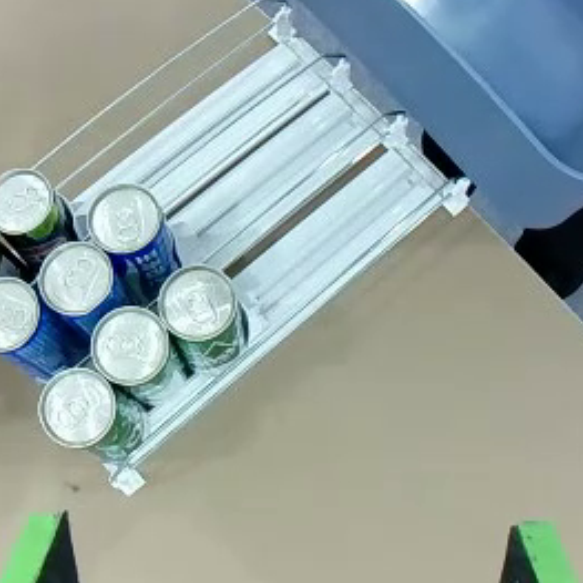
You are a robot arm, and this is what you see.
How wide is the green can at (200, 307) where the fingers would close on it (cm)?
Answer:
approximately 4.7cm
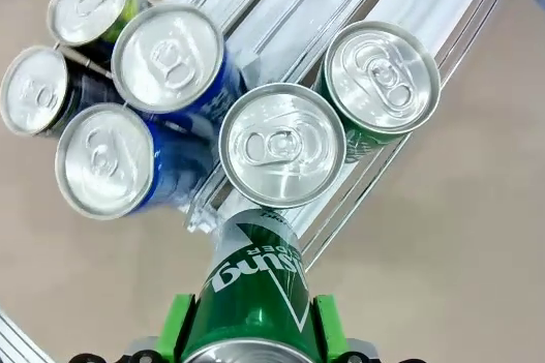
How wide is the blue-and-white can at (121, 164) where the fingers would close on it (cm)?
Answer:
approximately 4.8cm
